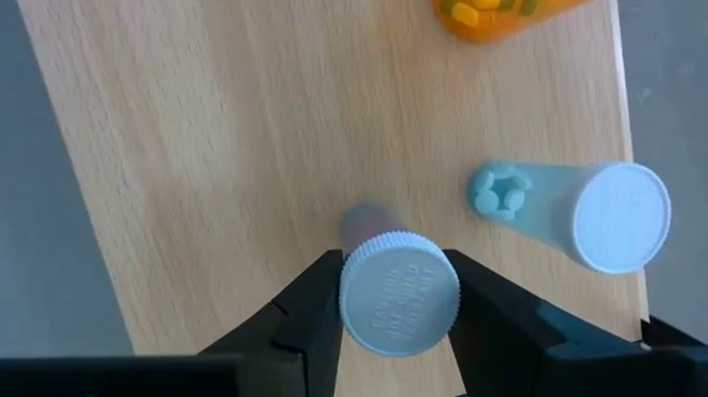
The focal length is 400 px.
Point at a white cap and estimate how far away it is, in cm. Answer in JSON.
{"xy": [399, 278], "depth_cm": 8.7}
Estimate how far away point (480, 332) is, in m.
0.083
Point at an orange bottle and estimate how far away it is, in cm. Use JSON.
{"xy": [484, 9], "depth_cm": 12.6}
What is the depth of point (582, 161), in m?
0.155
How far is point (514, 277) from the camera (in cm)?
15.8
